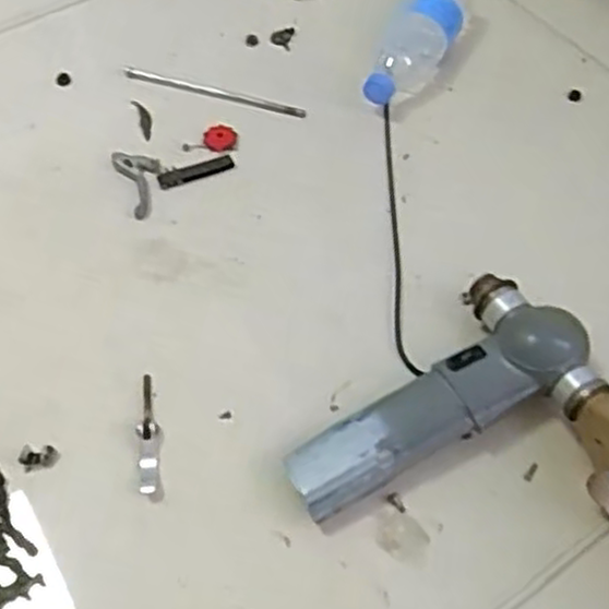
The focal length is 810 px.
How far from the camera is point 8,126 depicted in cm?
83.7

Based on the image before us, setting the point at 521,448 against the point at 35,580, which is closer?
the point at 35,580

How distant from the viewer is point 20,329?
709 millimetres

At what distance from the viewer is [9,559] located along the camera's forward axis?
0.602 metres

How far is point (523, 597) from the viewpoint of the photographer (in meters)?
0.611

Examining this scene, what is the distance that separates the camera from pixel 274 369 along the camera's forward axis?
69.2cm

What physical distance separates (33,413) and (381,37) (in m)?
0.535

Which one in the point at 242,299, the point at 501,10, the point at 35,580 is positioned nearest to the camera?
the point at 35,580

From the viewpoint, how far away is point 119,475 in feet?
2.097

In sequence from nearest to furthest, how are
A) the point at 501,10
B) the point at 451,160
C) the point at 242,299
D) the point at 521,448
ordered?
the point at 521,448 < the point at 242,299 < the point at 451,160 < the point at 501,10

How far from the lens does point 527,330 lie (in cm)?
66.8

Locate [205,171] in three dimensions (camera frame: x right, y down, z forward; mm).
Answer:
(-101, -135, 807)

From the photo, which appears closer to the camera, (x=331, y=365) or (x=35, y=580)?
(x=35, y=580)

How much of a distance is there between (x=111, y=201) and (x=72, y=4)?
337mm

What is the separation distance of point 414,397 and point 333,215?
0.733 ft

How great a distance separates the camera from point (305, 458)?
24.66 inches

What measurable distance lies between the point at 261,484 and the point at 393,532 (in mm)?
104

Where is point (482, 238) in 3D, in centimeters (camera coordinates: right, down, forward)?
(17.0, -6.4, 77.7)

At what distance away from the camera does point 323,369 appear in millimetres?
698

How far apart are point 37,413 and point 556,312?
426mm

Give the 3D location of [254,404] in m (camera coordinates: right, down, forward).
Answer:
(-0.041, 0.080, 0.675)

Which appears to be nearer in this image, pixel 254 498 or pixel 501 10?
pixel 254 498

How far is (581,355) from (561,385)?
2.9 centimetres
